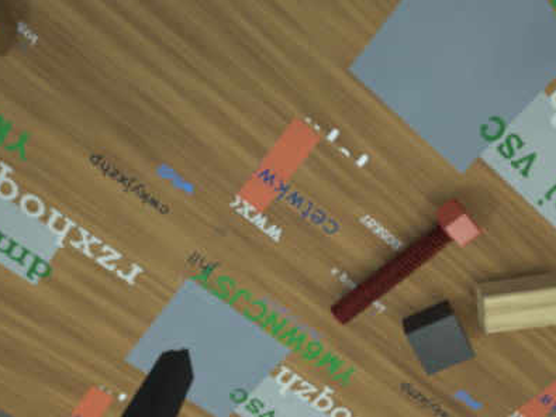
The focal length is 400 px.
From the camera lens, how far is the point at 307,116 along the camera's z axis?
9.27 inches

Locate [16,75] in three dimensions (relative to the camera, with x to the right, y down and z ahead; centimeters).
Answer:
(-14.4, -7.2, 26.2)

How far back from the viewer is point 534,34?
0.20 metres

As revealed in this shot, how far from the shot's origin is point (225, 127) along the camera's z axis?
0.809 feet

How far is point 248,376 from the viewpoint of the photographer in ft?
0.97

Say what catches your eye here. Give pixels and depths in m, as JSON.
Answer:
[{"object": "bolt", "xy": [408, 261], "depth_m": 0.228}, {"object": "block", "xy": [437, 337], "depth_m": 0.237}]

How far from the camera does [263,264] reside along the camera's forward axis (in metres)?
0.27

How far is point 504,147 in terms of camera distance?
0.22m

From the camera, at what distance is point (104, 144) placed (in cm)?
26.3

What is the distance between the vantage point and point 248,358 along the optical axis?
0.951 ft

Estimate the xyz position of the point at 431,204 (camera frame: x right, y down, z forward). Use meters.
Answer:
(0.094, -0.002, 0.235)

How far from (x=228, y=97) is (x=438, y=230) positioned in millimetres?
142
